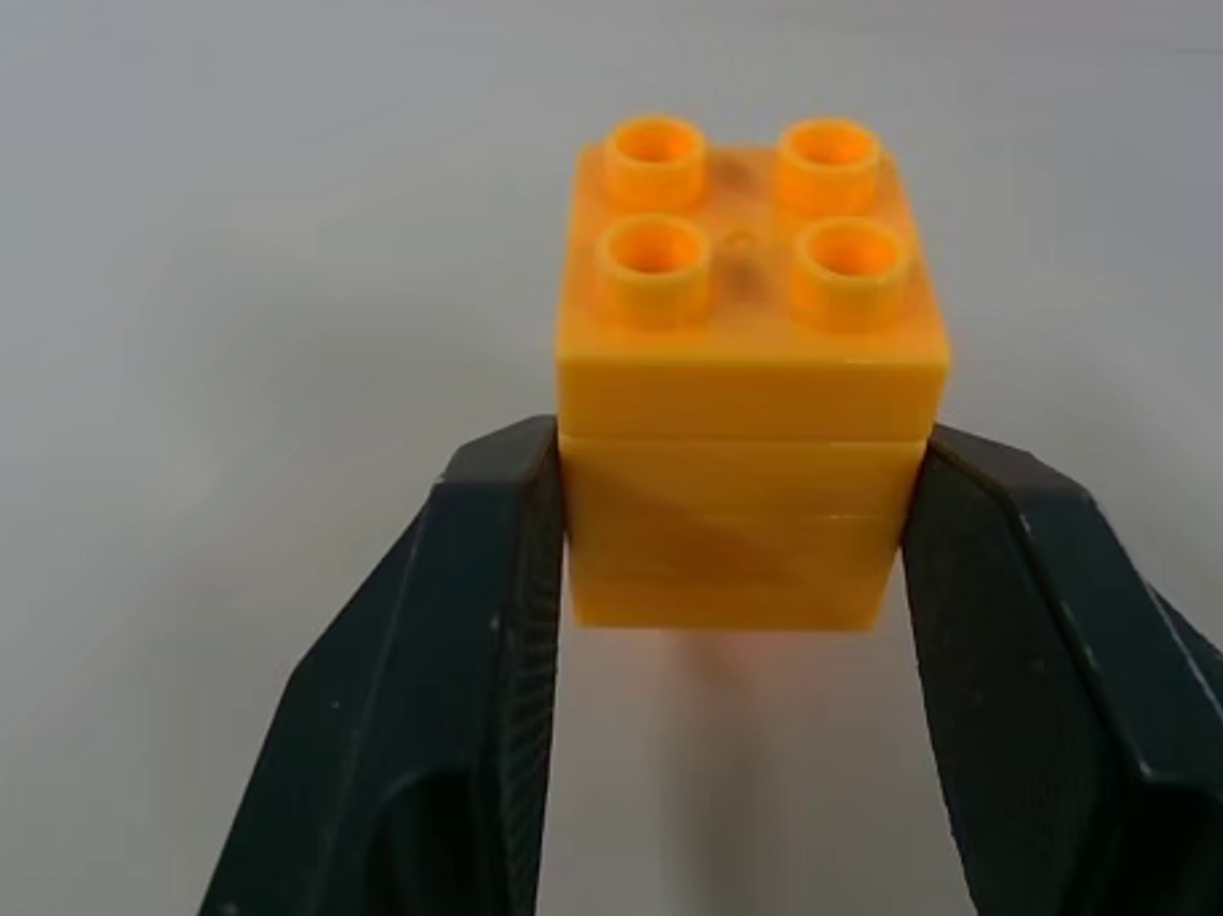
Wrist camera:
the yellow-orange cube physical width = 3 centimetres
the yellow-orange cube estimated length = 5 centimetres
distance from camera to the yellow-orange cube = 8 centimetres
